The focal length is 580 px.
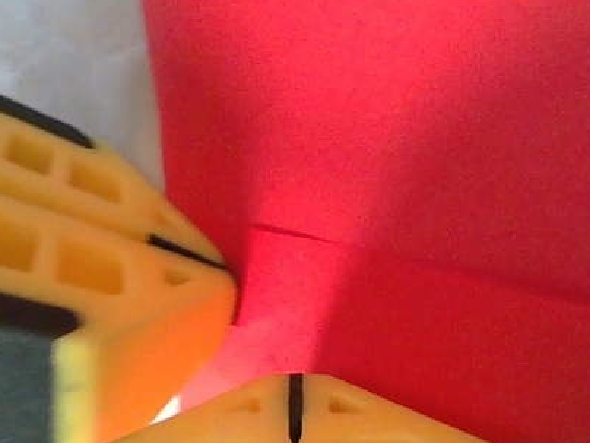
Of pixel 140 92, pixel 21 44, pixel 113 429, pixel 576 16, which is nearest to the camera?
pixel 576 16

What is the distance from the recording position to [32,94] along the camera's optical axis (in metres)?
0.136

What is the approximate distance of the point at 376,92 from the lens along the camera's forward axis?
79 millimetres

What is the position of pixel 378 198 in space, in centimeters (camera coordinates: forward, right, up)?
(8.3, 1.2, 0.3)

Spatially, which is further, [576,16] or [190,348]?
[190,348]

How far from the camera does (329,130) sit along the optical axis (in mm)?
85

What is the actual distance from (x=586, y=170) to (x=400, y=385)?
4.3 cm

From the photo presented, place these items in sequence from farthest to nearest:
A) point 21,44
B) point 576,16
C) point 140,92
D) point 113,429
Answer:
point 21,44
point 140,92
point 113,429
point 576,16

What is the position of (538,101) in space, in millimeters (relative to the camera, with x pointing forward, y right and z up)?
(66, 28, 14)

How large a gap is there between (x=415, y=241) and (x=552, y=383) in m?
0.025

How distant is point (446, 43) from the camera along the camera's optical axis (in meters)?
0.071

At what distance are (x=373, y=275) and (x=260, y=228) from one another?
0.023 metres

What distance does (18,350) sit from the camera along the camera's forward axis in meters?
0.069

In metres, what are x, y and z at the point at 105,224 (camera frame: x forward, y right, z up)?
(0.094, -0.031, 0.000)

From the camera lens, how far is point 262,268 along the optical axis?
10.2cm

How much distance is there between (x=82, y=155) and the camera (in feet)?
0.343

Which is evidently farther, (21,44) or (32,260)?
(21,44)

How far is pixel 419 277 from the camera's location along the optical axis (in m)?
0.083

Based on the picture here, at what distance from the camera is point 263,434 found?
0.072 meters

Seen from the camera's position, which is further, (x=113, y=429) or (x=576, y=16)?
(x=113, y=429)

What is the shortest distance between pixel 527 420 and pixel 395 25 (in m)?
0.055

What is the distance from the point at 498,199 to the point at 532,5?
0.024 metres

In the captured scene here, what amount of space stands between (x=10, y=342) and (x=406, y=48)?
6.1cm
